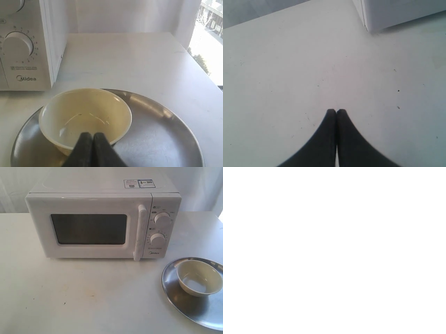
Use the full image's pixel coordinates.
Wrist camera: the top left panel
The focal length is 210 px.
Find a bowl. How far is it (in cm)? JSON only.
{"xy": [84, 117], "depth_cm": 34.7}
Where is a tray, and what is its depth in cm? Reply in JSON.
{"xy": [157, 153], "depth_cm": 29.8}
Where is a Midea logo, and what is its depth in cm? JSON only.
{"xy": [25, 78], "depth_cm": 39.4}
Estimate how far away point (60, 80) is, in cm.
46.8
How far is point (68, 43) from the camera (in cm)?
65.3
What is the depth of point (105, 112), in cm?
33.7
